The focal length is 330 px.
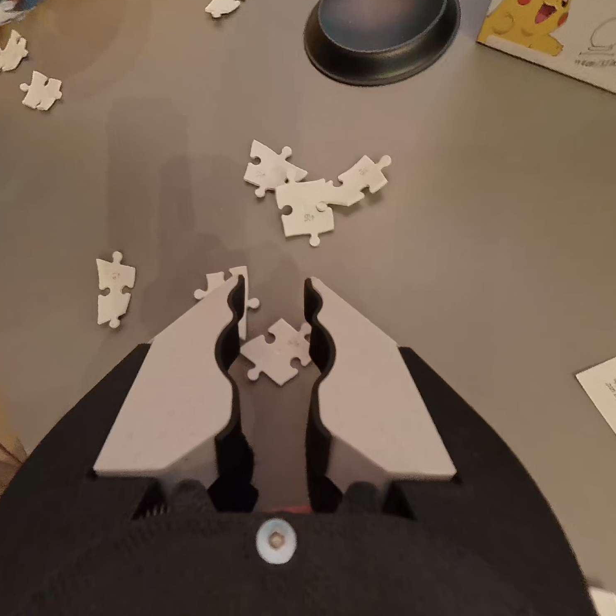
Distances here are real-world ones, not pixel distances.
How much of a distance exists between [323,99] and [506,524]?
220 millimetres

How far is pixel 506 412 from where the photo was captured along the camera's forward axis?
0.15 meters

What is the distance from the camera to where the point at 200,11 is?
0.24m

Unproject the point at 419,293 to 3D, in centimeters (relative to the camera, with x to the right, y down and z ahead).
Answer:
(5.4, -0.7, 17.0)

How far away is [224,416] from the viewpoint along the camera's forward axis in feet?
0.23

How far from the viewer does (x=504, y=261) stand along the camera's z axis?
0.17 m

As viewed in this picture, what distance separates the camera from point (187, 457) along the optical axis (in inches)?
2.46

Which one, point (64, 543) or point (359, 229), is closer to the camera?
point (64, 543)

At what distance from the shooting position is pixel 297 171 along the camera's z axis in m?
0.19

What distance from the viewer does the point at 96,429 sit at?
0.215 feet

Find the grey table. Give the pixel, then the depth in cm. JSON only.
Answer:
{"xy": [480, 215], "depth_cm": 17.7}

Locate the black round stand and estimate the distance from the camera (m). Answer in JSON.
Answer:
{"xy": [383, 15], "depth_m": 0.200}

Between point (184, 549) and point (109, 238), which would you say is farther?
point (109, 238)

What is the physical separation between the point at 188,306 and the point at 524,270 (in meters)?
0.17

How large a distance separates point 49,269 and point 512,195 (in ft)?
0.88

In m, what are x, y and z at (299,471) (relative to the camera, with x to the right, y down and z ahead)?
(-0.005, 0.076, 0.154)

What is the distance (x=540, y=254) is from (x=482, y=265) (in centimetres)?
2.5

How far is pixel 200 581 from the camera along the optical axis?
0.04 meters

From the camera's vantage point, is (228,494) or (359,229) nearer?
(228,494)
